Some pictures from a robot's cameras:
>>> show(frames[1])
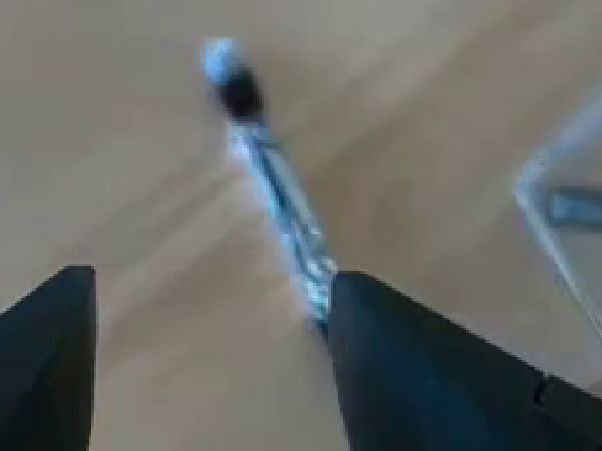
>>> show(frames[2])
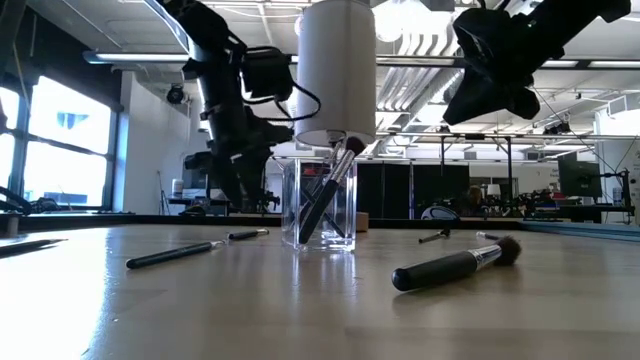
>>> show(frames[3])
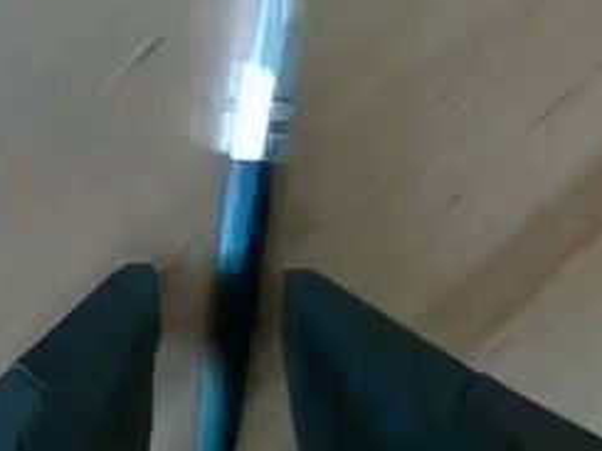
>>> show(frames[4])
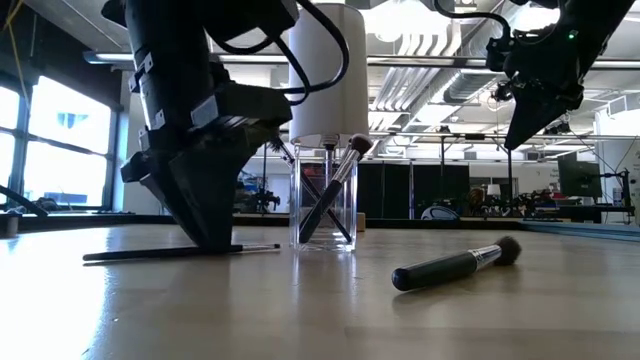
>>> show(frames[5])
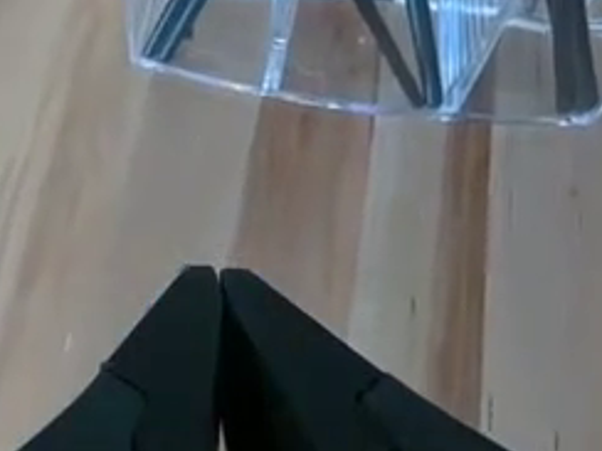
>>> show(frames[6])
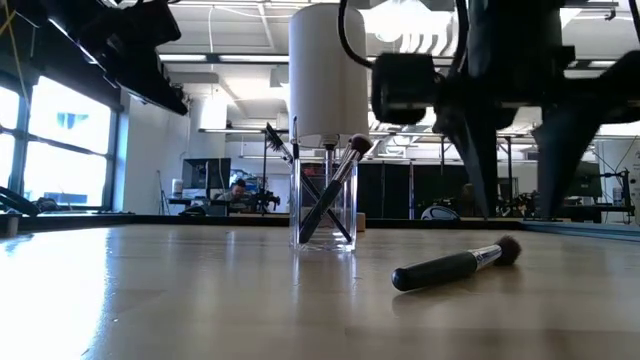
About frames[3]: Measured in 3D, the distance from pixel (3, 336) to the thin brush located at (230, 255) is three centimetres.
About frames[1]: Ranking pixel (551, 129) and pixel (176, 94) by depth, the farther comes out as pixel (551, 129).
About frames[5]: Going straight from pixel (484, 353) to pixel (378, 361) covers four centimetres.
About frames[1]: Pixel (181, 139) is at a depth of fourteen centimetres.
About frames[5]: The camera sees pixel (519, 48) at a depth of thirty-four centimetres.
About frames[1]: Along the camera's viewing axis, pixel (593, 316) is seventeen centimetres out.
